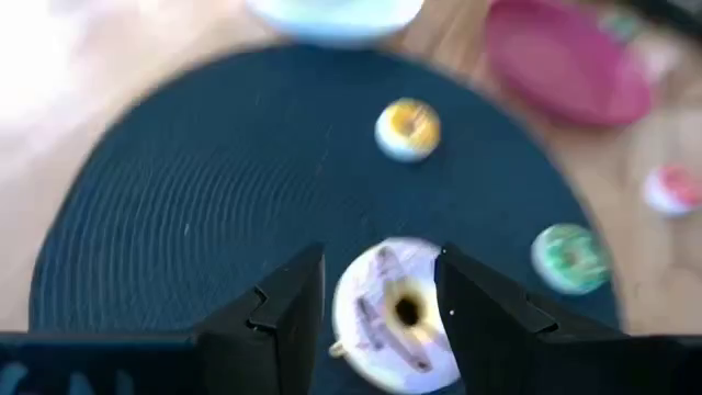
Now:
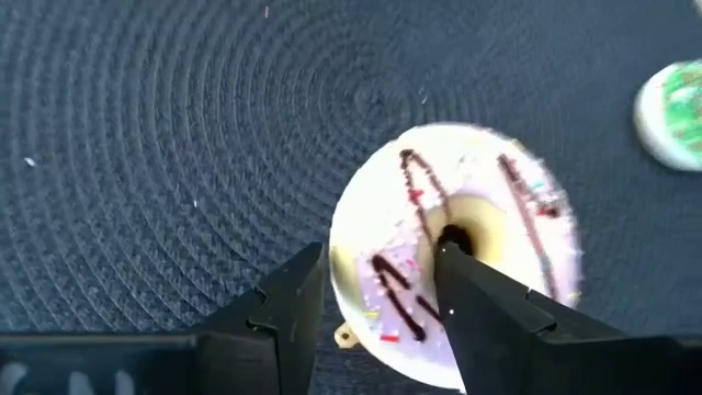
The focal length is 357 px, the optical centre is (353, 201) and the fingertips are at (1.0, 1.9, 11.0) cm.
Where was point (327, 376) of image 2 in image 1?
[322, 392]
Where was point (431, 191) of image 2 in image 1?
[396, 270]
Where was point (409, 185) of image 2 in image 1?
[382, 265]
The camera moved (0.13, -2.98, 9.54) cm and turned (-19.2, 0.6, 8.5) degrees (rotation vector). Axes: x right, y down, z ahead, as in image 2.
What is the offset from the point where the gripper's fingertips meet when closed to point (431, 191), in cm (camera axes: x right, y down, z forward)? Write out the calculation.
In image 1: (396, 270)
Lens distortion: small
With the camera's turn undone = (396, 270) rotated by (19.2, -0.6, -8.5) degrees = (393, 143)
Shift in y = 143 − 191 = -48 px
Pixels from centre = 143 − 201 = -58 px
Depth = (focal length × move down − pixels from centre × move ahead) / shift = (357 × (-2.98) − (-58) × 9.54) / (-48) = (-1063.86 − (-553.32)) / (-48) = -510.54 / (-48) = 10.6 cm
Right of the camera = (x − centre x) × depth / focal length = (431 − 353) × 10.6 / 357 = 2.3 cm
Down from the camera = (y − centre y) × depth / focal length = (191 − 201) × 10.6 / 357 = -0.3 cm
From the fingertips = (right, down, depth) − fingertips = (2.3, -0.3, 10.6) − (1.0, 1.9, 11.0) = (1.3, -2.2, -0.4) cm
Between the fingers? no
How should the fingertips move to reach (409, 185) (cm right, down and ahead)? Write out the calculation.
In image 1: (382, 265)
Lens distortion: small
With the camera's turn undone = (382, 265) rotated by (19.2, -0.6, -8.5) degrees = (378, 140)
Shift in y = 140 − 185 = -45 px
Pixels from centre = 140 − 201 = -61 px
Depth = (focal length × move down − pixels from centre × move ahead) / shift = (357 × (-2.98) − (-61) × 9.54) / (-45) = (-1063.86 − (-581.94)) / (-45) = -481.92 / (-45) = 10.7 cm
Right of the camera = (x − centre x) × depth / focal length = (409 − 353) × 10.7 / 357 = 1.7 cm
Down from the camera = (y − centre y) × depth / focal length = (185 − 201) × 10.7 / 357 = -0.5 cm
From the fingertips = (right, down, depth) − fingertips = (1.7, -0.5, 10.7) − (1.0, 1.9, 11.0) = (0.7, -2.4, -0.3) cm
Between the fingers? no
